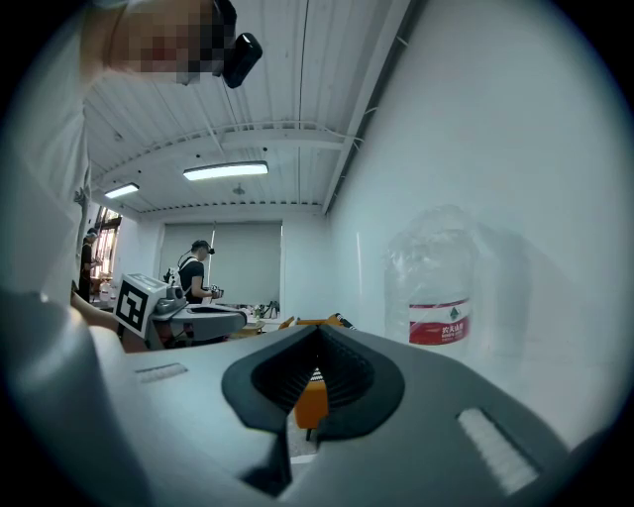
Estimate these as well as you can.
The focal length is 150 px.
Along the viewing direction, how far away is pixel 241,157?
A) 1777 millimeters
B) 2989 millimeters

A

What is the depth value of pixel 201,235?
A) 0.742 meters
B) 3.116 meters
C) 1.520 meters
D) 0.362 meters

B

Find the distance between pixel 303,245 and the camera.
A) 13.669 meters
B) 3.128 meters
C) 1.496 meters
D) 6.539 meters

B

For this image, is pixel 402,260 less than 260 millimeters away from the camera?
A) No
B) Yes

A

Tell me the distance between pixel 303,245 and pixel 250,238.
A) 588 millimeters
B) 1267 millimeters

B

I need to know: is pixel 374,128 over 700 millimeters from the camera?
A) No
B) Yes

B

